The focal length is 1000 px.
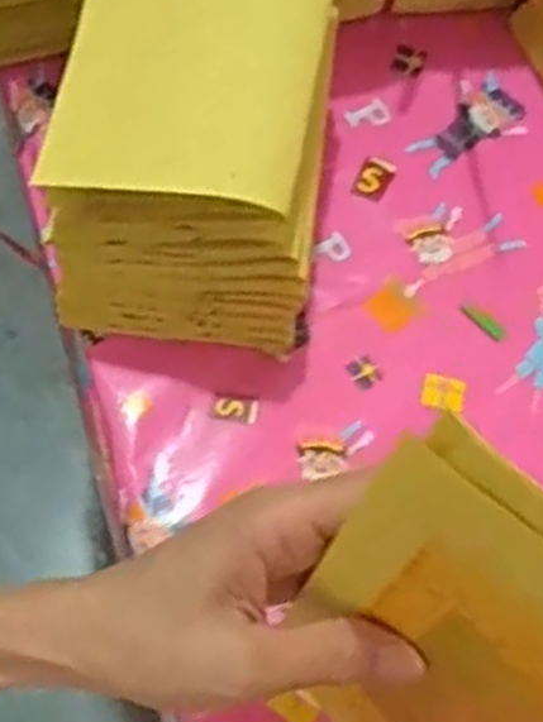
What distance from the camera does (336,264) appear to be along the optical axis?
0.531m

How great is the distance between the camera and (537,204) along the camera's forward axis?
554mm

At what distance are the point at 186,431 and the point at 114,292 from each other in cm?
7.6

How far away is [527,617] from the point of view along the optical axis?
0.251 metres

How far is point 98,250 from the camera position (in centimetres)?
45.9

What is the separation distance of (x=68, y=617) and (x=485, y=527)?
0.454 ft

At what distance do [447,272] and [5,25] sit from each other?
0.871ft

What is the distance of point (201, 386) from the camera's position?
489mm

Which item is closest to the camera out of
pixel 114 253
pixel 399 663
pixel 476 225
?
pixel 399 663

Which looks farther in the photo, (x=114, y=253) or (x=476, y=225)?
(x=476, y=225)

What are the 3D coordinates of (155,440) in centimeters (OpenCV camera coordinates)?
(-5.7, 3.9, 48.0)

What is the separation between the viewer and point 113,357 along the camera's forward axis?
493 millimetres

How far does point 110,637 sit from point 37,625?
2.6cm

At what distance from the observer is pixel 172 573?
11.90 inches

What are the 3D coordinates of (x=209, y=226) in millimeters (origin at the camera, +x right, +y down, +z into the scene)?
(-27, -57, 428)

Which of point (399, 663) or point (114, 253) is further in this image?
point (114, 253)

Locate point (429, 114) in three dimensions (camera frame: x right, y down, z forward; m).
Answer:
(0.088, -0.137, 0.573)

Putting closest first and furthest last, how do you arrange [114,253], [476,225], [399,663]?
[399,663], [114,253], [476,225]

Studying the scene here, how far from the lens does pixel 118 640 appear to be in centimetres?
30.0

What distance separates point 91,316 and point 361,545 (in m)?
0.242

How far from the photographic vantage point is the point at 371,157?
558 mm

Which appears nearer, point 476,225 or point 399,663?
point 399,663

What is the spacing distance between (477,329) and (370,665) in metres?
0.255
